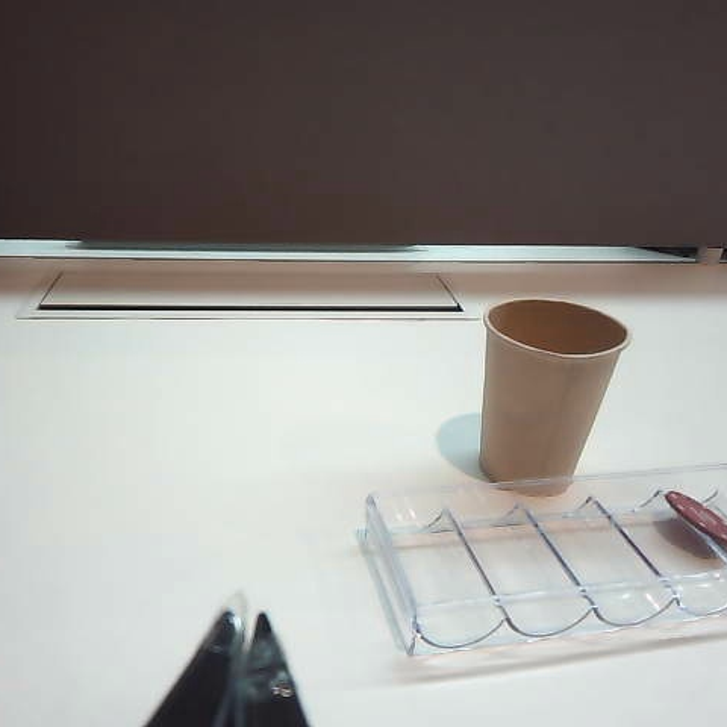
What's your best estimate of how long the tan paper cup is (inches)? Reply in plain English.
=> About 4.0 inches, I think.
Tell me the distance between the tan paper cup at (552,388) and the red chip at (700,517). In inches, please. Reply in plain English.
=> roughly 3.9 inches
